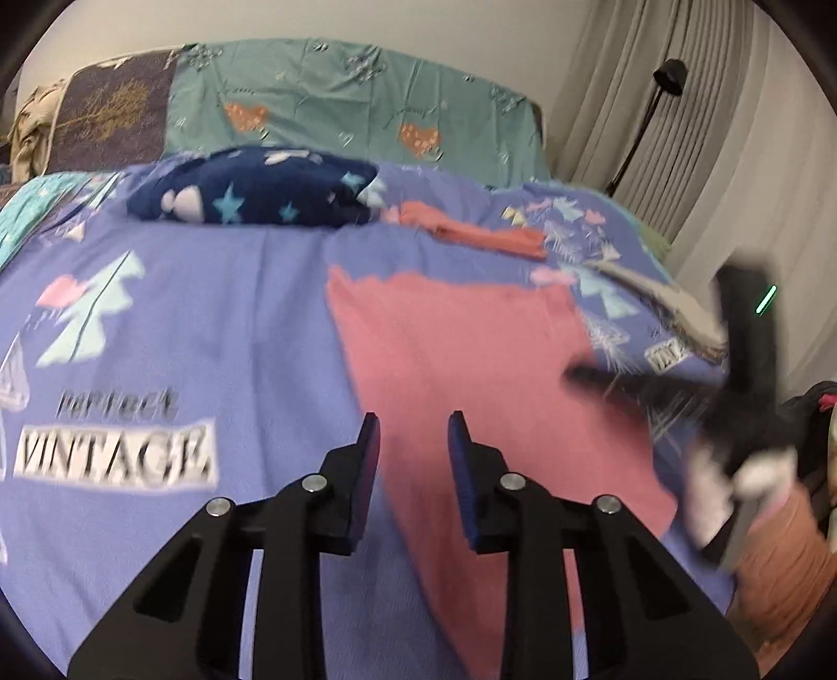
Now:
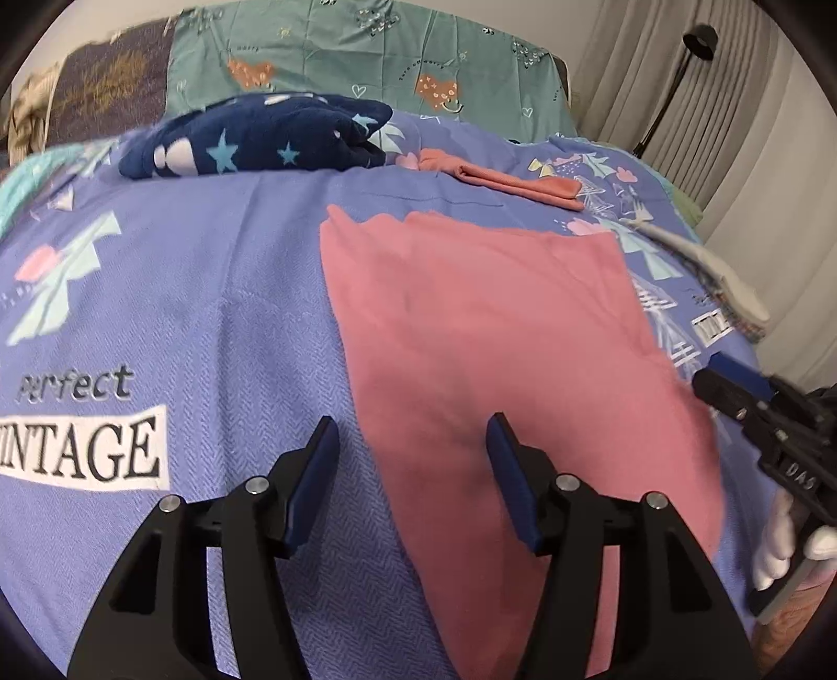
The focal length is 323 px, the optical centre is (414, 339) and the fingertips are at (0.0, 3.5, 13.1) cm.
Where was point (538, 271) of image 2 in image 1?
[497, 321]
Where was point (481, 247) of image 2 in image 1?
[451, 301]
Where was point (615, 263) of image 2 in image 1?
[564, 312]
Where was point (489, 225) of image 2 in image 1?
[458, 282]
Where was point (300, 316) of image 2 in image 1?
[314, 357]
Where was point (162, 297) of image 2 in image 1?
[195, 336]
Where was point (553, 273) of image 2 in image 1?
[511, 321]
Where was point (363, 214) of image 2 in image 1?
[356, 274]
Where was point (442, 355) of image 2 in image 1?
[428, 389]
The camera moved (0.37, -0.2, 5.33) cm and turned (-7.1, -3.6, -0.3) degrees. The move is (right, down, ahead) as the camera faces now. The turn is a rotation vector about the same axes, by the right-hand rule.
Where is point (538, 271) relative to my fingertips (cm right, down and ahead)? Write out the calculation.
Match in image 1: (497, 321)
Lens distortion: too large to triangulate
Depth by eye ≈ 19.9 cm
Right of the camera ≈ 8.2 cm
Down from the camera ≈ -4.5 cm
Offset = (right, down, depth) - fingertips = (8.2, -4.5, 19.9) - (0.0, 3.5, 13.1) = (8.2, -8.0, 6.8) cm
Between the fingers? no
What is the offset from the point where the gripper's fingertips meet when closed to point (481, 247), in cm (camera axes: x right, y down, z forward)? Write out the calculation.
Match in image 1: (451, 301)
Lens distortion: too large to triangulate
Depth by eye ≈ 20.6 cm
Right of the camera ≈ 4.5 cm
Down from the camera ≈ -6.1 cm
Offset = (right, down, depth) - fingertips = (4.5, -6.1, 20.6) - (0.0, 3.5, 13.1) = (4.5, -9.6, 7.5) cm
Between the fingers? no
